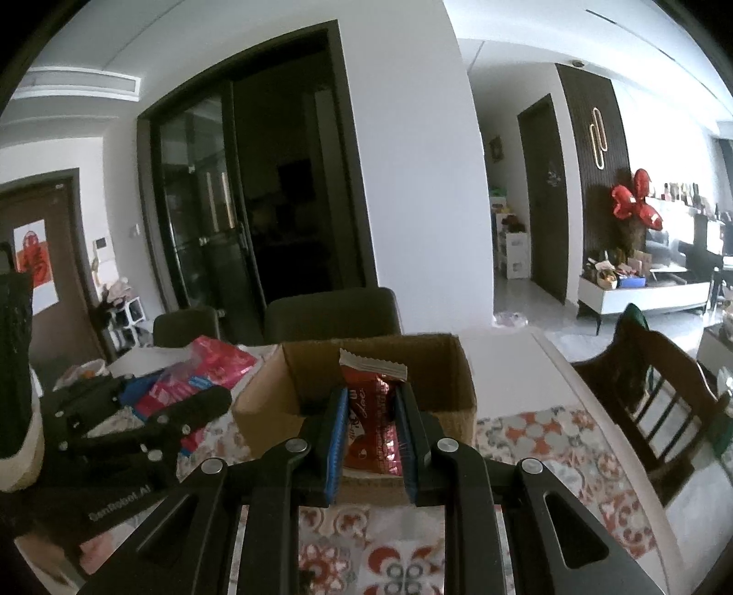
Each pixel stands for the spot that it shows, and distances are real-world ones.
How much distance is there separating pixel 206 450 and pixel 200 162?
1.763 meters

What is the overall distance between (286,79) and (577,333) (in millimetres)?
2751

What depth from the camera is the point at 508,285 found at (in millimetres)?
3105

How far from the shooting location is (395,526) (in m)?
0.248

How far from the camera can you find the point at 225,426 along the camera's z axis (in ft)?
1.431

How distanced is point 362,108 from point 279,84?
2.109 feet

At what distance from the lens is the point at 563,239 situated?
2224 mm

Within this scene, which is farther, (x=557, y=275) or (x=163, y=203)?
(x=557, y=275)

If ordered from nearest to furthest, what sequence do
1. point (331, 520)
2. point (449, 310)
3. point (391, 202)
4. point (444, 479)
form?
point (444, 479) < point (331, 520) < point (391, 202) < point (449, 310)

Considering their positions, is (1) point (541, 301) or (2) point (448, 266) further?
(1) point (541, 301)

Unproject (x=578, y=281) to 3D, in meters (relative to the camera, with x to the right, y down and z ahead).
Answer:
(1.853, -0.301, 2.023)

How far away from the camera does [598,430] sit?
0.947 ft

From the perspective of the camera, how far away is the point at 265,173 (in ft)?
4.692

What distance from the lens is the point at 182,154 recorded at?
1.353m

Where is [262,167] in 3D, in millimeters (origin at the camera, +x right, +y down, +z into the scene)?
(-638, -872, 1414)

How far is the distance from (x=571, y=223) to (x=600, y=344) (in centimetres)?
111.5

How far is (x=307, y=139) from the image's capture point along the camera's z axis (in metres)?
1.362

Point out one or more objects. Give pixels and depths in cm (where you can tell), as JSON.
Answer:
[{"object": "wooden chair", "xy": [651, 380]}, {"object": "patterned tile cloth", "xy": [550, 440], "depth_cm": 30.9}, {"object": "dark red candy wrapper", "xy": [370, 426], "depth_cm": 11.0}]
